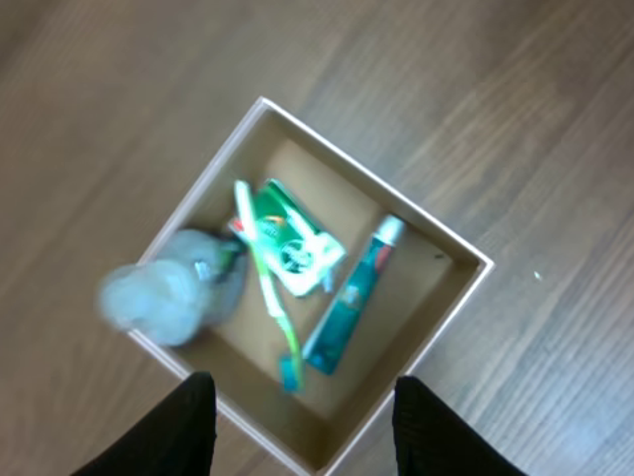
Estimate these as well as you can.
Q: The green toothbrush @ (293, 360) is to the right of the end effector, true?
A: No
Q: Robot self-check: advance 29 centimetres in gripper direction; still short of the green toothbrush?
A: No
